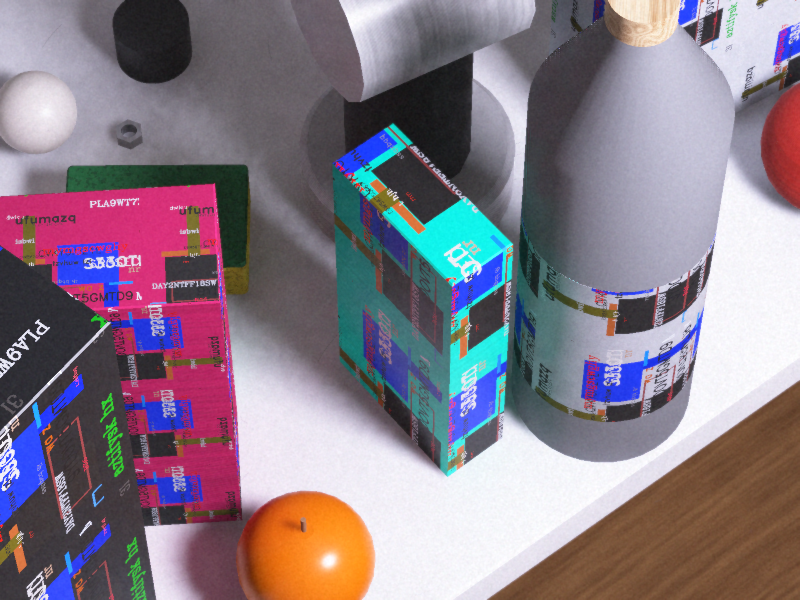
I'm trying to tell which is farther from the camera, the ball at column 36, row 112 or the bottle at column 617, row 231.
Answer: The ball.
depth from camera for the box at column 421, row 298
Answer: 1.31 m.
how far away is the cylinder at column 152, row 39 from the camera in this shot
Answer: 1.52 m.
What's the distance to point column 123, row 373 from the camera position?
Answer: 1.28 m.
What's the distance from my viewpoint to point column 206, row 222?
Answer: 1.26 m.
